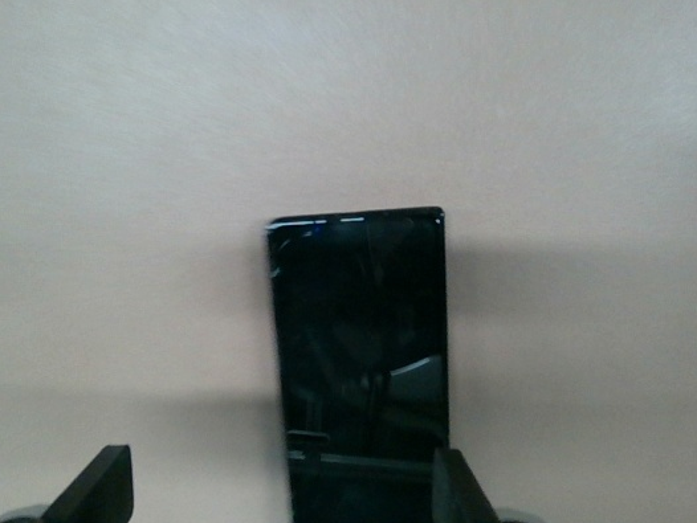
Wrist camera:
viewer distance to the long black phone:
21 centimetres
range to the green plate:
not visible
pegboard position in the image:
no pegboard in this image
